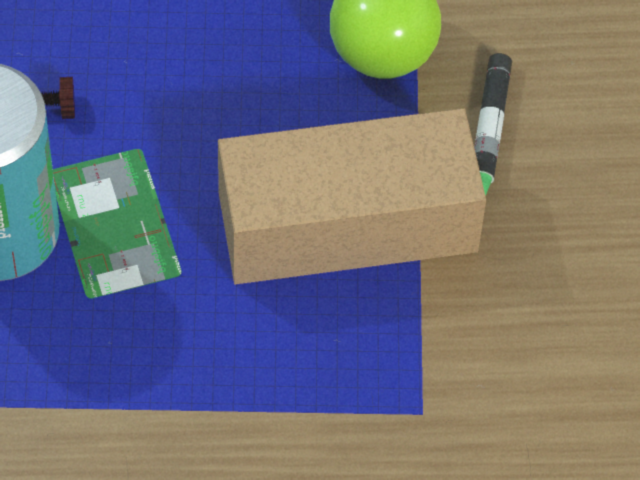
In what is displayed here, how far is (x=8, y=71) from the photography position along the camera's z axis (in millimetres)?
1314

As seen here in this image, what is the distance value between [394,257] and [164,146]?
14.9 cm

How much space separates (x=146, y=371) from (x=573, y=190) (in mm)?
263

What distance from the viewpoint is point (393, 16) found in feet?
4.655

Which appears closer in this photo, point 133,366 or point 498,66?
point 133,366

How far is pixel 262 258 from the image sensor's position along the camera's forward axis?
4.505 feet

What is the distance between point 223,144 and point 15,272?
0.437ft

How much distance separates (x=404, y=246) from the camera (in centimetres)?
138.8

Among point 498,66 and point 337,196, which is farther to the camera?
point 498,66

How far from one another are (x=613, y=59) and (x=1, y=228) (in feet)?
1.238

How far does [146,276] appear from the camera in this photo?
1394 mm

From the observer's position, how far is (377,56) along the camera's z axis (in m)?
1.426

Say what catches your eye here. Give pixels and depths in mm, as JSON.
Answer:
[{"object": "box", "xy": [350, 195], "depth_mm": 1357}]

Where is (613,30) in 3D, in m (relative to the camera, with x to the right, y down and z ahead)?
(0.171, -0.122, 1.487)

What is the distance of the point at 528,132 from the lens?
4.755ft

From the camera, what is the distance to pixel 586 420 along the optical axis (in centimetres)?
135.7

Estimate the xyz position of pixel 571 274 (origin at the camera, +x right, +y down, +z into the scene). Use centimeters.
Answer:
(13.9, 1.9, 140.3)
